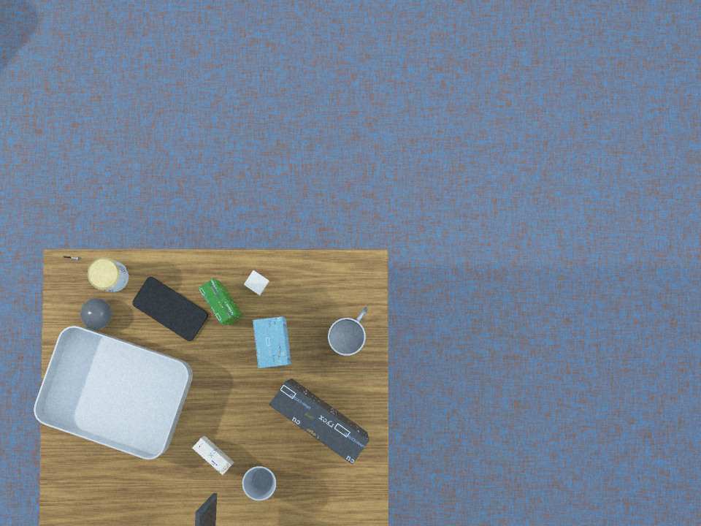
What's the 3D distance the box at (272, 342) to the block at (256, 283)?
Options: 0.3 feet | 0.6 feet
0.6 feet
To pick up the box at (272, 342), how wide is it across?
Options: 0.4 feet | 0.9 feet | 0.2 feet
0.2 feet
Give me the longest visible dimension of the box at (272, 342).
Options: 0.3 feet | 0.5 feet | 1.0 feet | 0.7 feet
0.3 feet
the bin at (113, 392), width
Options: 1.0 feet | 0.2 feet | 0.5 feet | 2.0 feet
1.0 feet
